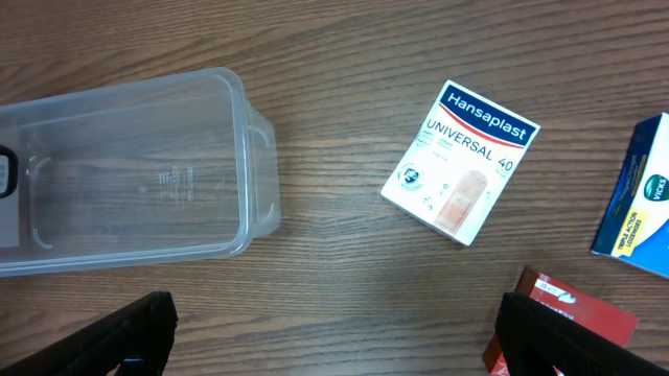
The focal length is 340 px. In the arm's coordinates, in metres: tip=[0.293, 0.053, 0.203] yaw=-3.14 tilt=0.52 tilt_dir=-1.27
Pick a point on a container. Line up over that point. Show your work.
Container: at (147, 187)
Where the gripper would land: (371, 242)
Gap right in the picture ≈ -0.233 m
Gap up in the picture ≈ 0.050 m
Picture right, in the arm's axes = (cos(yaw), sin(yaw)) = (cos(-3.14), sin(-3.14)) = (-1.000, -0.002)
Picture up, in the arm's axes = (-sin(yaw), cos(yaw)) = (0.002, -1.000)
Move = gap right · picture right + gap up · picture up = -0.233 · (-1.000, -0.002) + 0.050 · (0.002, -1.000) = (0.233, -0.050) m
Goal = tip + move = (0.293, 0.053) + (0.233, -0.050) = (0.526, 0.003) m
Length of the move = √(0.233² + (-0.050)²) = 0.238 m
Lined up to begin with (within 0.02 m)? 0.238 ≥ 0.02, so no
